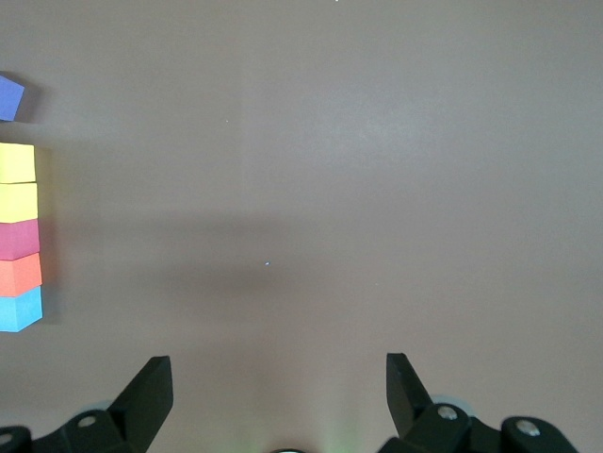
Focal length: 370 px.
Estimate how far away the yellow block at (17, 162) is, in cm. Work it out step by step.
Actual size: about 6.1 cm
Endpoints: (17, 143), (17, 182)
Apparent size = 182 - 143 = 39 px
Distance from the camera = focal length * actual size / apparent size = 370 * 6.1 / 39 = 57.9 cm
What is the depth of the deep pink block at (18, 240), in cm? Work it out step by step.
Actual size: about 5.9 cm
Endpoints: (17, 222), (20, 258)
Apparent size = sqrt((20 - 17)^2 + (258 - 222)^2) = 36 px
Distance from the camera = focal length * actual size / apparent size = 370 * 5.9 / 36 = 60.6 cm
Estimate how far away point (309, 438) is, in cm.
69.4
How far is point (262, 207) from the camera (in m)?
0.621
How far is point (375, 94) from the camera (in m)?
0.589
